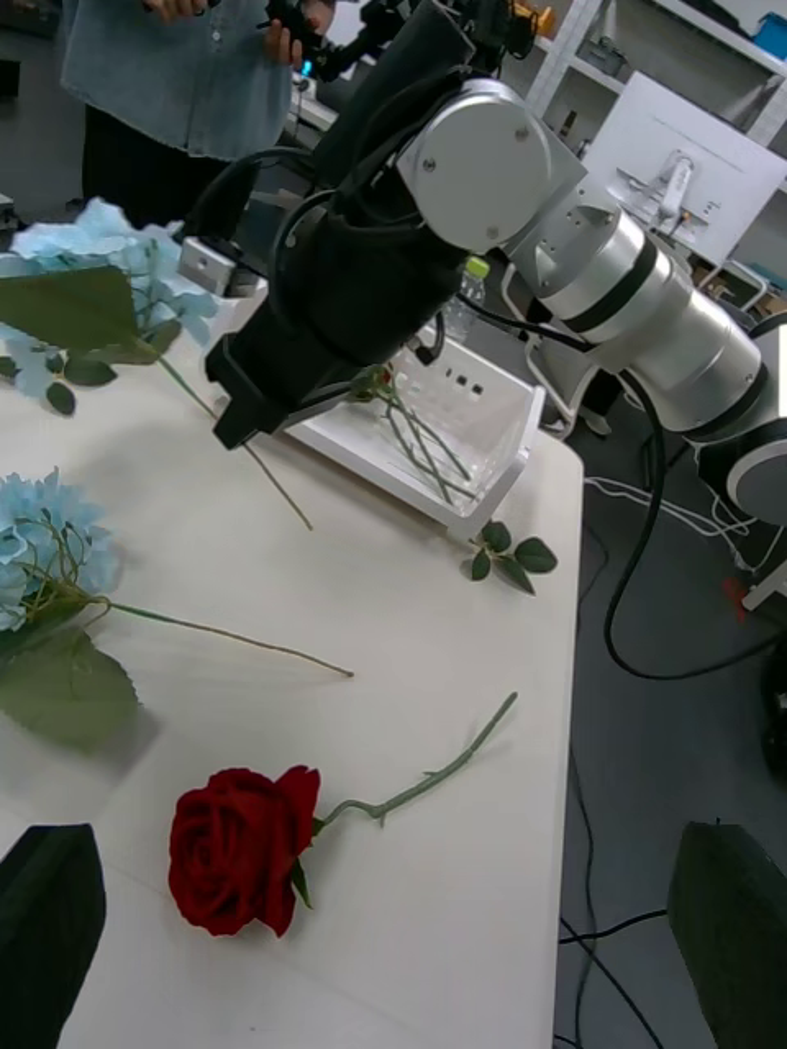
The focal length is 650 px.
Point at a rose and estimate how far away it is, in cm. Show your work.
Pixel: (243, 851)
Opposite edges: (169, 847), (301, 853)
Apparent size = sqrt((301 - 169)^2 + (853 - 847)^2) = 132 px
Actual size ≈ 7.3 cm
Distance = focal length * actual size / apparent size = 650 * 7.3 / 132 = 35.9 cm
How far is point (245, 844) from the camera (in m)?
0.335
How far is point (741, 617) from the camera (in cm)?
257.1
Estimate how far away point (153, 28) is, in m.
1.061
